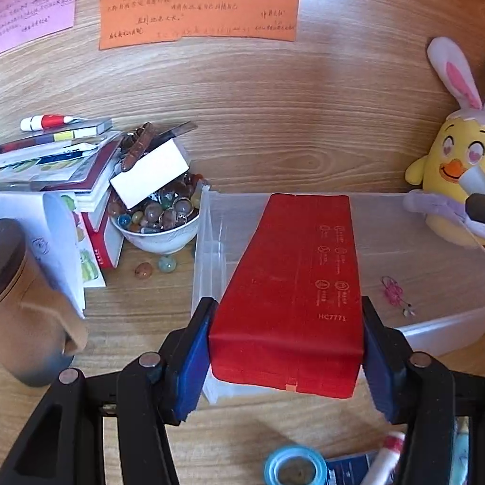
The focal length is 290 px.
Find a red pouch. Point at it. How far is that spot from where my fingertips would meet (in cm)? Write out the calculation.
Where the fingertips would meet: at (285, 305), depth ≈ 13.1 cm
Red pouch: at (287, 326), depth ≈ 9.4 cm
Ahead = object depth - fingertip depth = 9.4 - 13.1 = -3.7 cm
Right of the fingertips ≈ 0.1 cm
Down from the fingertips ≈ -0.2 cm
Straight-line distance = sqrt(ahead^2 + right^2 + down^2) = sqrt((-3.7)^2 + 0.1^2 + (-0.2)^2) = 3.7 cm
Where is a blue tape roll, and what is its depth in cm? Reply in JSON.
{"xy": [290, 453], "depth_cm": 14.2}
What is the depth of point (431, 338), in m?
0.177
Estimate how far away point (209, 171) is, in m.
0.333
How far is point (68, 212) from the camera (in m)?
0.193
